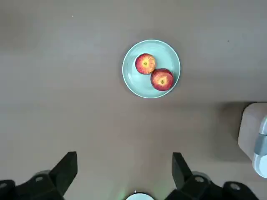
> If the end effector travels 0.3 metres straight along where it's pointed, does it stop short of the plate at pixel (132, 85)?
Yep.
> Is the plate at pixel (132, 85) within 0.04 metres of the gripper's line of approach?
Nope.
